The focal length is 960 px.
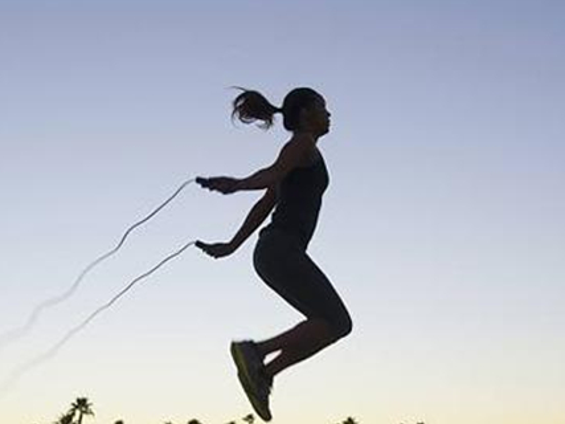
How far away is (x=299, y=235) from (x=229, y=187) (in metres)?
0.55

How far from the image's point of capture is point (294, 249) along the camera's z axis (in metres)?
6.02

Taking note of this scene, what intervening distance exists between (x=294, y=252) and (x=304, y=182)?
1.54ft

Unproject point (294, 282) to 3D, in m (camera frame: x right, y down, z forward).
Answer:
(0.07, 0.44, 5.95)

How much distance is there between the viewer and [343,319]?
19.7 ft

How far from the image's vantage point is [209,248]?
6.61 m

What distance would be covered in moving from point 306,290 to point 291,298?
16 centimetres

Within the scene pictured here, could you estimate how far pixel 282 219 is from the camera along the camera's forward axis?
20.2ft

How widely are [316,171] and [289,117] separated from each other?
1.64 ft

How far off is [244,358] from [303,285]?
670mm

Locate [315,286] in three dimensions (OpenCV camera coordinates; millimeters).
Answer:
(205, 464, 5937)

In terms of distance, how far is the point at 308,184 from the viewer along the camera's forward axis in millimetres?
6144

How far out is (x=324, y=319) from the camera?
19.7 feet

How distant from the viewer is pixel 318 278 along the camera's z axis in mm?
5952

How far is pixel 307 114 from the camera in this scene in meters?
6.39

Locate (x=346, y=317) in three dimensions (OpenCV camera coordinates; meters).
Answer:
(0.40, 0.66, 6.03)

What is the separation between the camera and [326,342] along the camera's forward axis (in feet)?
19.9

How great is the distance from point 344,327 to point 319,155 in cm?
114
